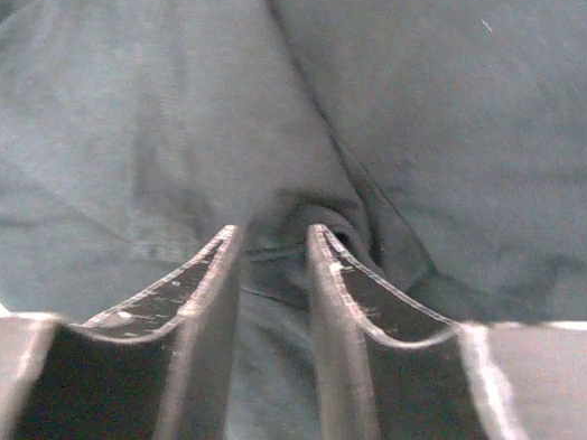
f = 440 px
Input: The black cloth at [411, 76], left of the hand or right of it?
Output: right
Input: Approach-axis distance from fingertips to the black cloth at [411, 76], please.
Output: 0.043m
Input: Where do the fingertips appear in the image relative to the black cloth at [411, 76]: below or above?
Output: below
